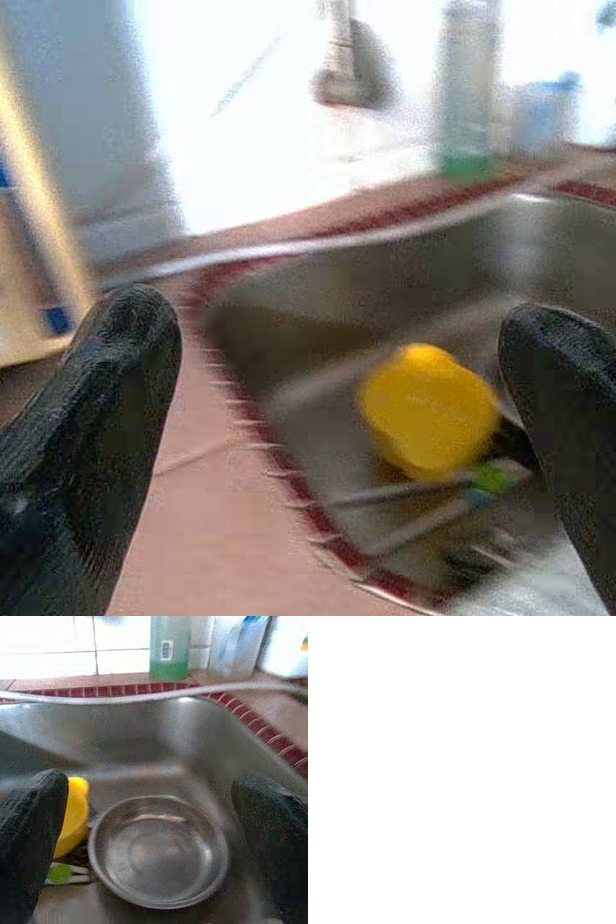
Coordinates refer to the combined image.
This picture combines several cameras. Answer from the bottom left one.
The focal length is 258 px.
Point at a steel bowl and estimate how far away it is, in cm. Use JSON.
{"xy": [158, 850], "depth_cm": 31.4}
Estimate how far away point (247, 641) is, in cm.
34.5
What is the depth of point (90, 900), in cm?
27.5
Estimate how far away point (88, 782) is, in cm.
39.9
